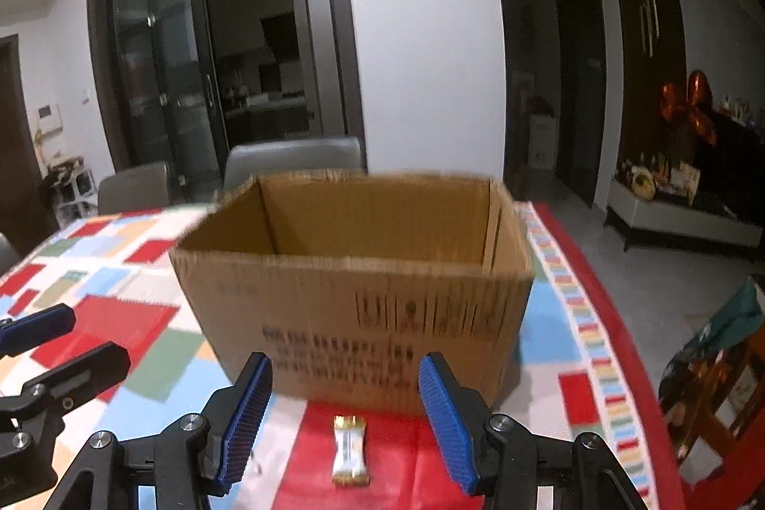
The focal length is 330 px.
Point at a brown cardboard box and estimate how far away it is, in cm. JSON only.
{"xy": [345, 276], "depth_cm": 17.1}
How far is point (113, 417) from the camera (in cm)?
25.2
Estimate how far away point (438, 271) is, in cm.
15.6
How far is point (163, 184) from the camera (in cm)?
79.7
